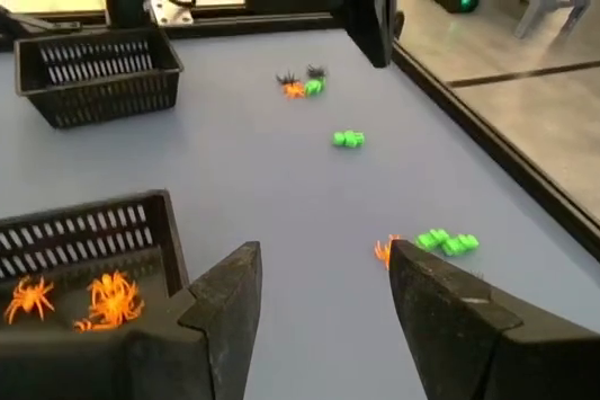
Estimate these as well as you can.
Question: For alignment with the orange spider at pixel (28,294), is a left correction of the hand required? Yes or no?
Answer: Yes.

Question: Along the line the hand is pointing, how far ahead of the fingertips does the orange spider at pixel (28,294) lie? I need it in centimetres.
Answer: 11.9 centimetres.

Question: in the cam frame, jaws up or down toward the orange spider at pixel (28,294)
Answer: Down.

